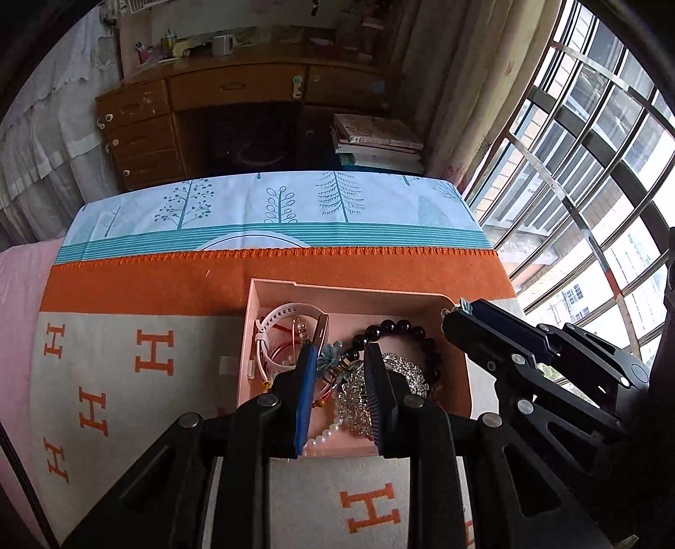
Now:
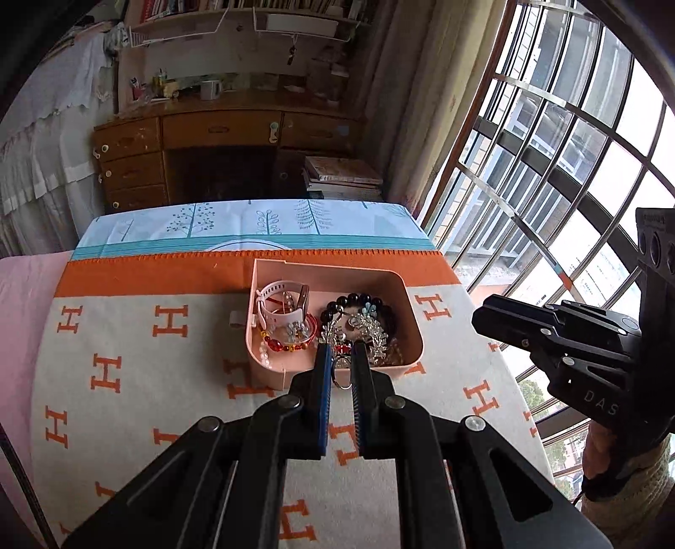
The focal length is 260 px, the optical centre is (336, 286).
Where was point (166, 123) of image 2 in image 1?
[174, 84]
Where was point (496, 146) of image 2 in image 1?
[553, 121]
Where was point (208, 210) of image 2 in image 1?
[205, 190]
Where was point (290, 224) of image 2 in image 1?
[310, 208]
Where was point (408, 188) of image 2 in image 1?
[453, 159]
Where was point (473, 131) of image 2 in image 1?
[527, 101]
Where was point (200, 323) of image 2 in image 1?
[188, 357]
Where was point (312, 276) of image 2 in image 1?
[332, 299]
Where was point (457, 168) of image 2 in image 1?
[506, 139]
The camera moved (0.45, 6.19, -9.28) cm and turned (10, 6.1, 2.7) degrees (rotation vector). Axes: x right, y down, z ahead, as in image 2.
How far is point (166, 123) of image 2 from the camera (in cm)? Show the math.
Match in image 1: (174, 84)
Lens distortion: too large to triangulate
Estimated depth ~ 69.0 cm
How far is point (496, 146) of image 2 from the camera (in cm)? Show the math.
Match in image 1: (553, 121)
Lens distortion: too large to triangulate
Estimated depth ~ 63.3 cm
